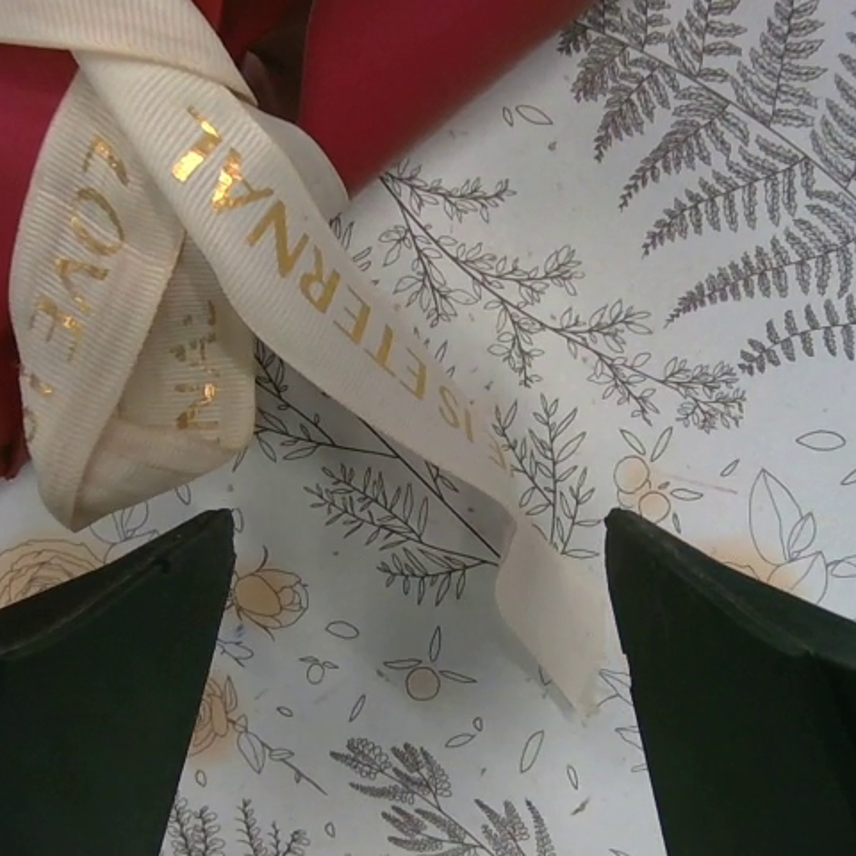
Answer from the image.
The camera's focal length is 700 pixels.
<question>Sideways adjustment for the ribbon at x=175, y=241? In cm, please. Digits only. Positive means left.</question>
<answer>3.8</answer>
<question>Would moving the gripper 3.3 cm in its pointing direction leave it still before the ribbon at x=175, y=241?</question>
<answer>No.</answer>
